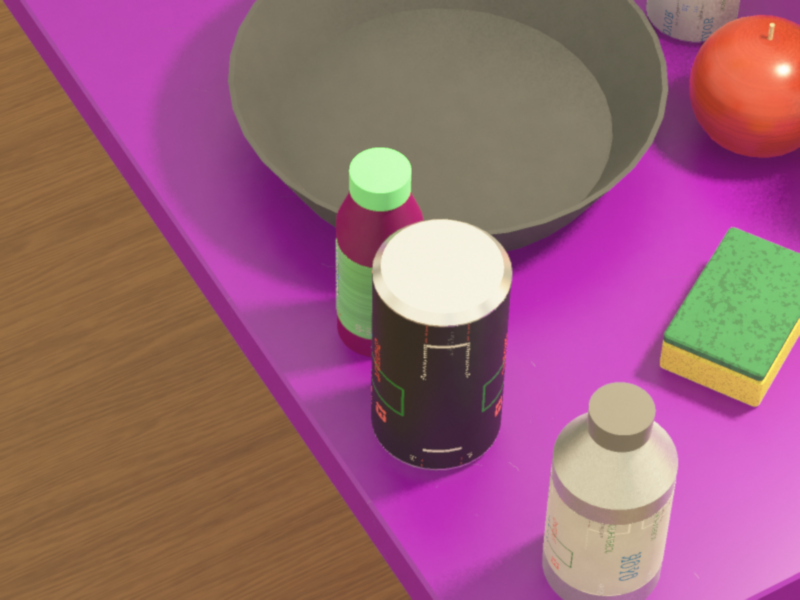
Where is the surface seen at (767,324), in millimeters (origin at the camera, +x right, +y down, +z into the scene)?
(188, 13, 1308)

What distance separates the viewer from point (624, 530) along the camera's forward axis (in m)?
1.174

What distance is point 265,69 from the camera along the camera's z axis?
4.682 feet

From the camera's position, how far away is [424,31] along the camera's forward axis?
1.475 meters

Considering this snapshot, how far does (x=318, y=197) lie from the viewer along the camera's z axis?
139.1cm

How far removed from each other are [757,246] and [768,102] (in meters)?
0.082

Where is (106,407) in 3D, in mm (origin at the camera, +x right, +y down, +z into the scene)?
(-254, 93, 2209)

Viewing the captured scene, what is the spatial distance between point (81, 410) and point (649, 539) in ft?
3.577

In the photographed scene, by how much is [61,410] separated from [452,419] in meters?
1.014

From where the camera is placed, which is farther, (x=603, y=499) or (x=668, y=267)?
(x=668, y=267)

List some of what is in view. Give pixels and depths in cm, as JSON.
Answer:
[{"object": "bottle", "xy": [609, 499], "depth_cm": 116.0}, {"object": "pan", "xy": [453, 102], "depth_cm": 143.9}]

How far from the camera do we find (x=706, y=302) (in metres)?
1.316

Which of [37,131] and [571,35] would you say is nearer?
[571,35]

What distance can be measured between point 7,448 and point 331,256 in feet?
2.874

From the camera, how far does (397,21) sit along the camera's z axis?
148.0 cm

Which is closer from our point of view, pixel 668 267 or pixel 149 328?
pixel 668 267

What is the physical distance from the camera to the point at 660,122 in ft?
4.508

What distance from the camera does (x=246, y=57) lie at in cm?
141.2
